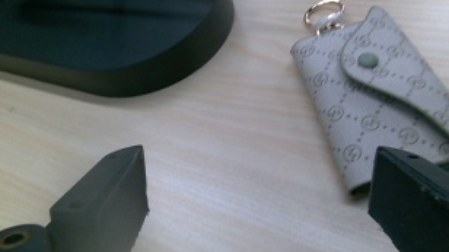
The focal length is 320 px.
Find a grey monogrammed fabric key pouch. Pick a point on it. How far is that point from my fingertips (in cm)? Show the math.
Where the fingertips would meet: at (254, 162), depth ≈ 11.2 cm
Grey monogrammed fabric key pouch: at (385, 104), depth ≈ 15.9 cm
Forward = object depth - fingertip depth = 15.9 - 11.2 = 4.7 cm
Right of the fingertips ≈ 6.9 cm
Down from the fingertips ≈ -2.7 cm
Total distance = sqrt(forward^2 + right^2 + down^2) = sqrt(4.7^2 + 6.9^2 + (-2.7)^2) = 8.8 cm
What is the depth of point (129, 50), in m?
0.254
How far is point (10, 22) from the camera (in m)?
0.316
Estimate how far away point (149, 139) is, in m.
0.206
